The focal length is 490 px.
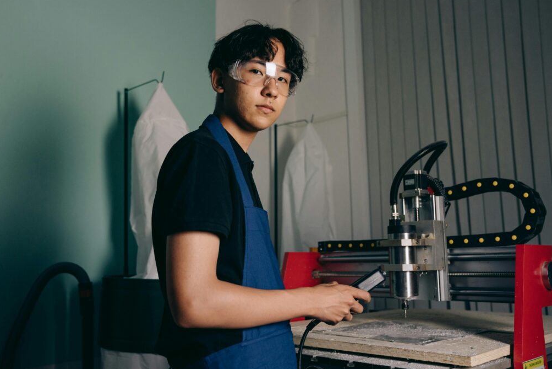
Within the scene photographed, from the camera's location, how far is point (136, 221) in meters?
1.98

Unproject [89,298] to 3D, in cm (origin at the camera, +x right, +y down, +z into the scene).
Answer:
(-67, 41, 178)

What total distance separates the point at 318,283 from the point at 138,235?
76 centimetres

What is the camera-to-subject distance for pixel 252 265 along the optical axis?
948mm

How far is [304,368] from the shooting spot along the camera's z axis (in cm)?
130

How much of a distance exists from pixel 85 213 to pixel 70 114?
41 centimetres

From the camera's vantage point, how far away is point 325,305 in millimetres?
968

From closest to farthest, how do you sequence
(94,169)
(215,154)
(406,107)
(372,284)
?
(215,154) → (372,284) → (94,169) → (406,107)

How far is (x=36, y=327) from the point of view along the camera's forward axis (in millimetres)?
1859

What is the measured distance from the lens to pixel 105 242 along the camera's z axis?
210 cm

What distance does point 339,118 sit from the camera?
9.66 ft

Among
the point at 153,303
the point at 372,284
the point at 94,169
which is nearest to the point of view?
the point at 372,284

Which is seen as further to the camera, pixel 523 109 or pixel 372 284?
pixel 523 109

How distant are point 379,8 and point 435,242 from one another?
1989 millimetres

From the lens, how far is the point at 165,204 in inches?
33.6

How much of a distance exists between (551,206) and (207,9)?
78.1 inches

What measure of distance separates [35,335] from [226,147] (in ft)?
4.36

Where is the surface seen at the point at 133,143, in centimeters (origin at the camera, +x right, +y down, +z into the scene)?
(-59, -17, 203)

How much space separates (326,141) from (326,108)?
7.9 inches

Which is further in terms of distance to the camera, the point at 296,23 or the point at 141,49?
the point at 296,23

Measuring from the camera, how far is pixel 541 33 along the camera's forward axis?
2.22m

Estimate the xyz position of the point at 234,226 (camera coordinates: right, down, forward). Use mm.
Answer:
(-77, 77, 908)

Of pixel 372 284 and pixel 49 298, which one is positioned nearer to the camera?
pixel 372 284
